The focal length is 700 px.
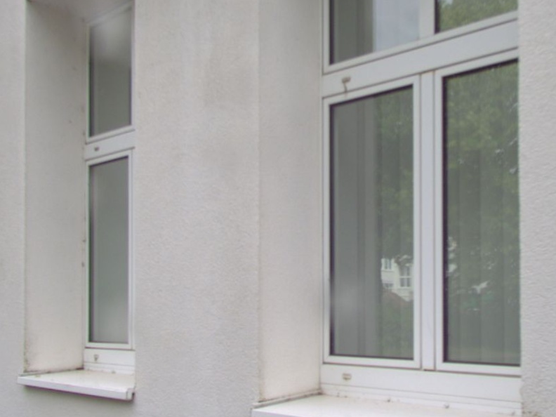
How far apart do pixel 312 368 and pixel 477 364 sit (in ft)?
2.28

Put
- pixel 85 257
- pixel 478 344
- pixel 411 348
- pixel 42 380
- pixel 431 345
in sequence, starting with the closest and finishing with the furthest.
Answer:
pixel 431 345 → pixel 478 344 → pixel 411 348 → pixel 42 380 → pixel 85 257

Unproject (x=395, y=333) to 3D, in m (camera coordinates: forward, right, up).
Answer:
(3.40, 0.58, -0.60)

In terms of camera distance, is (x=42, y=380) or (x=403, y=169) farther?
(x=42, y=380)

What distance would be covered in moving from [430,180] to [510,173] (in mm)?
475

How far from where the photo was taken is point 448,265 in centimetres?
324

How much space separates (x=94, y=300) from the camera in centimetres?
444

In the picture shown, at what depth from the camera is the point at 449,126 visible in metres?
3.40

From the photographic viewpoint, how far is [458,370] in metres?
2.63

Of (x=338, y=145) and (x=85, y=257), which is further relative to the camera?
(x=85, y=257)

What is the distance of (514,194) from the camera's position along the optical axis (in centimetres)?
294

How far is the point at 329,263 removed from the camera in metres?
3.11

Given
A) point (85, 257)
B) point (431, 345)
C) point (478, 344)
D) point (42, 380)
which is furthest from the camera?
point (85, 257)

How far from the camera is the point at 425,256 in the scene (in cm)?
339

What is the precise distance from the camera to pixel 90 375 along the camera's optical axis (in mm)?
4368

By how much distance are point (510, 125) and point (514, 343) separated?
92cm

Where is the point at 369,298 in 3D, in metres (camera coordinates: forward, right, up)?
(3.33, 0.44, -0.42)

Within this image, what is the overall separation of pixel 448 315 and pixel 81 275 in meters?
2.62

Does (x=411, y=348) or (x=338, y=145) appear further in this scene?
(x=411, y=348)

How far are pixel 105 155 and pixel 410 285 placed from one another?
2.13 metres

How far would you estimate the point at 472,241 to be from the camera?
3.23 metres

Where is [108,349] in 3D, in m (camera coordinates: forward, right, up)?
(4.64, -1.13, -0.91)

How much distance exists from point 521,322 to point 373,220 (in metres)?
0.87
